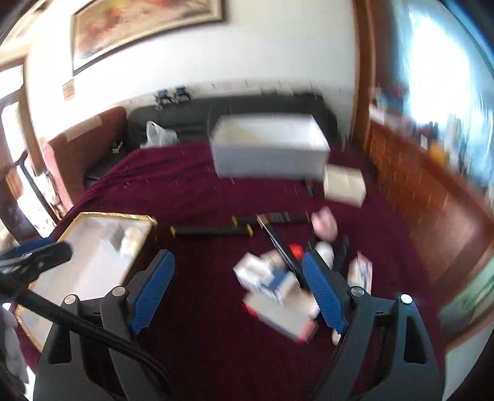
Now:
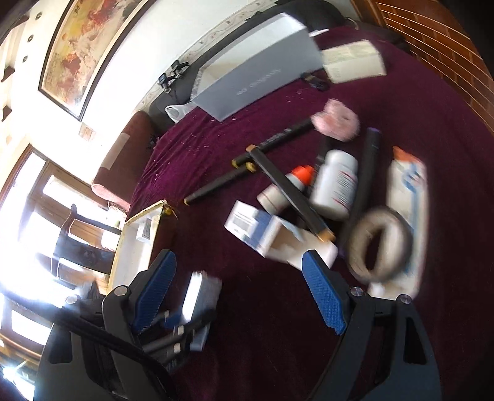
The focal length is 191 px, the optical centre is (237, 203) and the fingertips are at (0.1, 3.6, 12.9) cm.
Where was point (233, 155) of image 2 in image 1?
[231, 213]
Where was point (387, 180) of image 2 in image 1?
[349, 270]
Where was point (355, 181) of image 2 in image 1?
[331, 265]
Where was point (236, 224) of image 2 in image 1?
[250, 271]
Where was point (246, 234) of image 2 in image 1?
[262, 282]
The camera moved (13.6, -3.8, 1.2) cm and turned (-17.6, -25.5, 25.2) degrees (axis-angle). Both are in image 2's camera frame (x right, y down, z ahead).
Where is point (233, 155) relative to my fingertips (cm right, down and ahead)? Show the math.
Match in image 1: (231, 213)
Lens distortion: small
With the camera's turn undone = (231, 213) rotated by (17.6, 25.5, -25.2) degrees = (311, 134)
Parallax in x = 311 − 233 = 78 px
Pixels from centre = 311 − 237 = 74 px
Depth = (focal length × move right − pixels from centre × move ahead) / parallax = (191 × 13.6 − 74 × 1.2) / 78 = (2597.6 − 88.8) / 78 = 2508.8 / 78 = 32.2 cm
Right of the camera = (x − centre x) × depth / focal length = (233 − 237) × 32.2 / 191 = -0.7 cm
Down from the camera = (y − centre y) × depth / focal length = (155 − 203) × 32.2 / 191 = -8.1 cm
Offset = (right, down, depth) − fingertips = (-0.7, -8.1, 32.2) − (0.1, 3.6, 12.9) = (-0.8, -11.7, 19.3) cm
If I closed now, would that point be between the fingertips? no
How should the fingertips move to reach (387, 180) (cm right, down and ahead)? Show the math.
Match in image 1: (349, 270)
Lens distortion: too large to triangulate
Depth by eye ≈ 14.0 cm
Right of the camera ≈ 14.4 cm
Down from the camera ≈ -2.2 cm
Offset = (right, down, depth) − fingertips = (14.4, -2.2, 14.0) − (0.1, 3.6, 12.9) = (14.3, -5.8, 1.1) cm
If I closed now, would that point be between the fingertips? no
